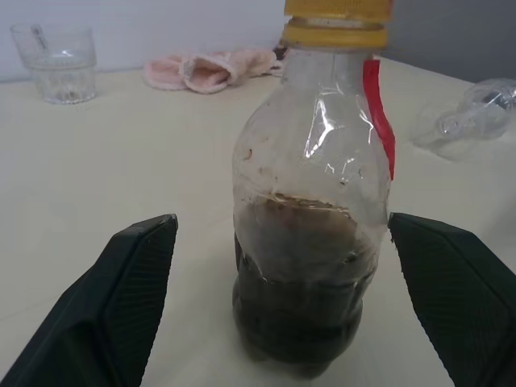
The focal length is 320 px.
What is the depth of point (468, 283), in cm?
6.6
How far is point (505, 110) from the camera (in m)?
0.375
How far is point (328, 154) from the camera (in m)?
0.098
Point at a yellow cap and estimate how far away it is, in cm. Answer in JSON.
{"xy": [334, 35], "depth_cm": 7.9}
